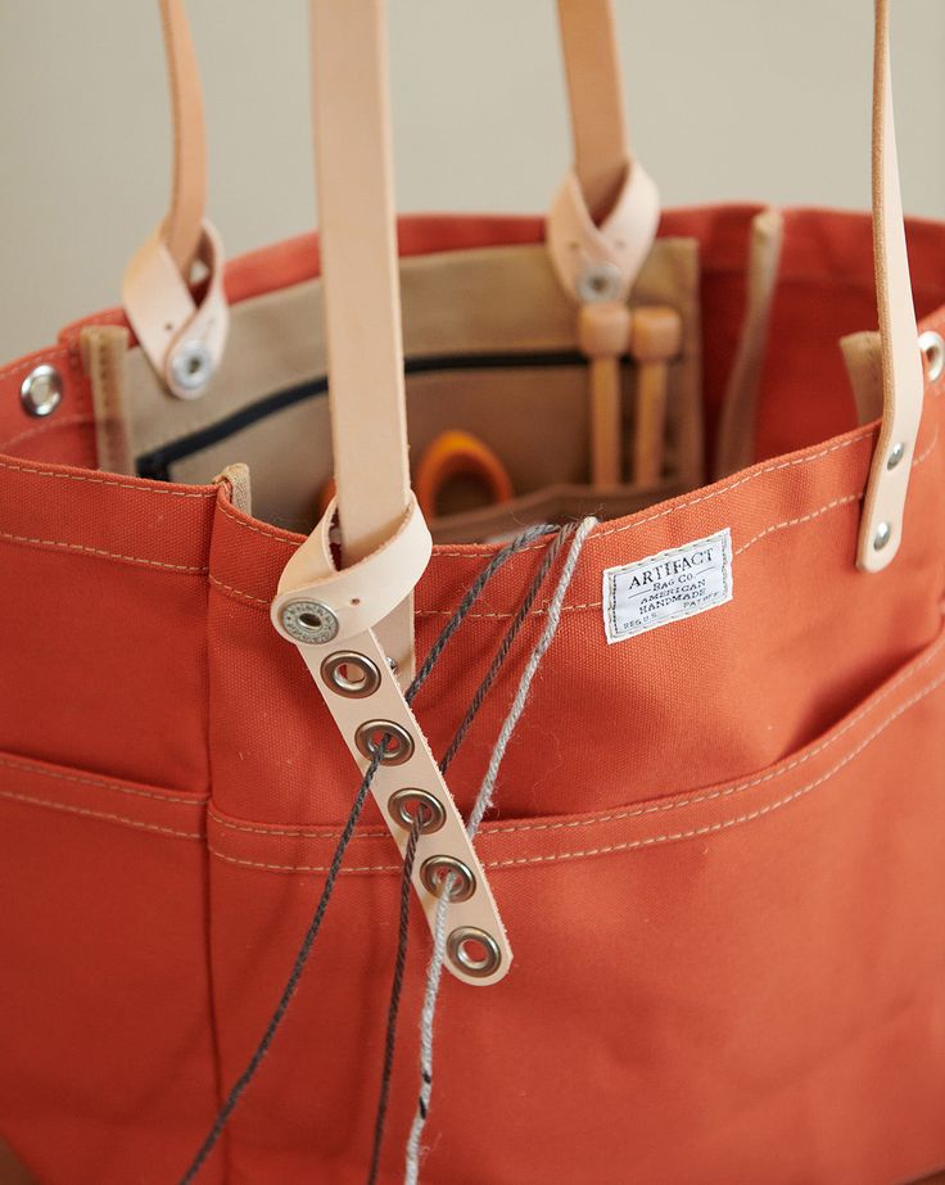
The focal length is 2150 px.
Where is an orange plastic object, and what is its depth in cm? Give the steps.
Pixel: (456, 465)
Edges: (414, 475), (503, 466)
Apparent size = √((503 - 414)² + (475 - 466)²) = 89 px
True size ≈ 4.0 cm
Depth = focal length × true size / apparent size = 2150 × 4.0 / 89 = 96.6 cm
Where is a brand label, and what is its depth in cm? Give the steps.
Pixel: (668, 587)
Edges: (604, 616), (731, 556)
Apparent size = √((731 - 604)² + (616 - 556)²) = 140 px
True size ≈ 4.4 cm
Depth = focal length × true size / apparent size = 2150 × 4.4 / 140 = 67.6 cm
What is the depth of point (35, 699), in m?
0.720
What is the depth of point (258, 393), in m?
0.890
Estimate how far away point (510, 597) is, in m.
0.663
